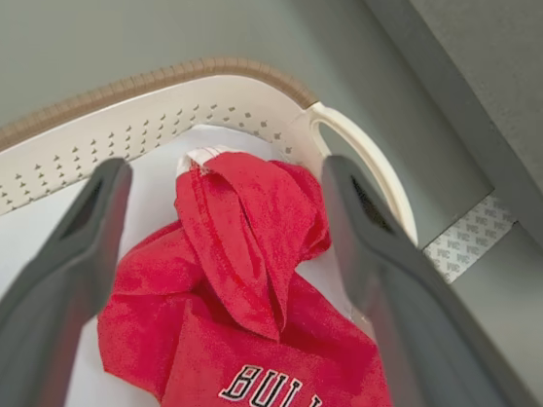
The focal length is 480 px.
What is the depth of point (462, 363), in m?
0.062
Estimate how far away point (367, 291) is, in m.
0.082
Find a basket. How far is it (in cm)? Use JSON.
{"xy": [41, 154], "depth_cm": 28.9}
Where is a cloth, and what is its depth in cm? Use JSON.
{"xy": [227, 337], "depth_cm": 26.0}
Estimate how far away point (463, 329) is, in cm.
6.6
